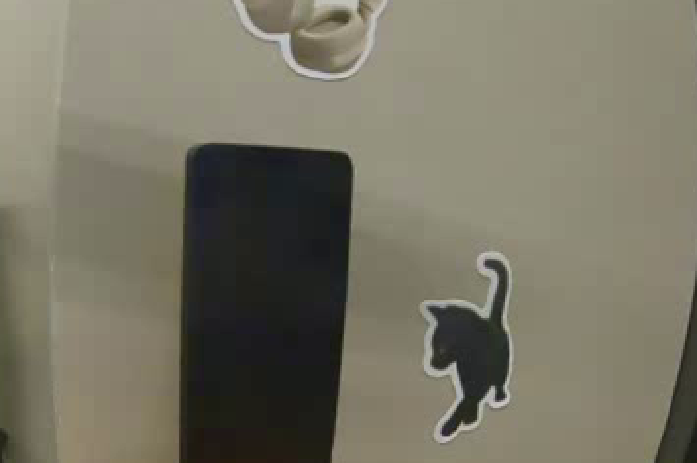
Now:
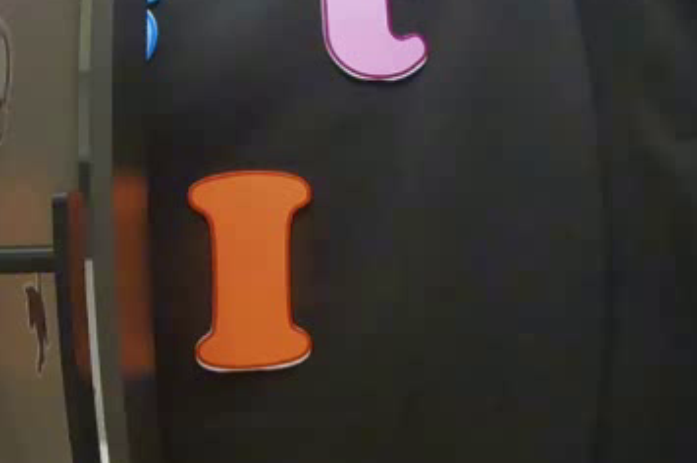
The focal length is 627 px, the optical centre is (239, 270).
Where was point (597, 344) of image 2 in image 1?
out of view
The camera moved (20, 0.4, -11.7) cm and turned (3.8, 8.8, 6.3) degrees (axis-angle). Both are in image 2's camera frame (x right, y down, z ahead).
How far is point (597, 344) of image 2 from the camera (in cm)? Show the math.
Same point in image 1: out of view, so can't triangulate
Depth: about 92.7 cm
